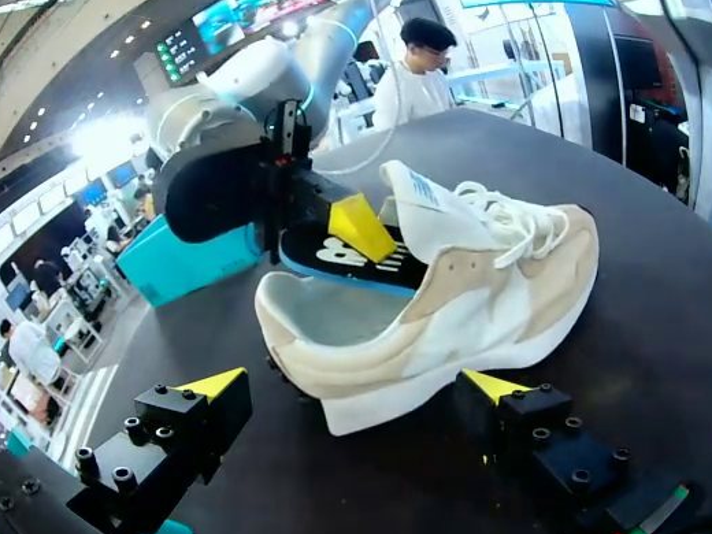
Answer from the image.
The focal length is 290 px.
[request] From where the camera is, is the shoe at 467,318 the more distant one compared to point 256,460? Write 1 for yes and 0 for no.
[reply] 0
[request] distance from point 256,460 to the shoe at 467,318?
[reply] Roughly 20.3cm.
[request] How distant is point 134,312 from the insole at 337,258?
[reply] Roughly 383.2cm.
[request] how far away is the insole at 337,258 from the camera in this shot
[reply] Roughly 16.5cm.
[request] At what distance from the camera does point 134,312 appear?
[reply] Roughly 279.5cm.
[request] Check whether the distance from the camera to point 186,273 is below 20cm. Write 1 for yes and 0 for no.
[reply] 0
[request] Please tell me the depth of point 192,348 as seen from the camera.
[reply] Roughly 35.5cm.
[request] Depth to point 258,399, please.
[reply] Roughly 25.0cm.
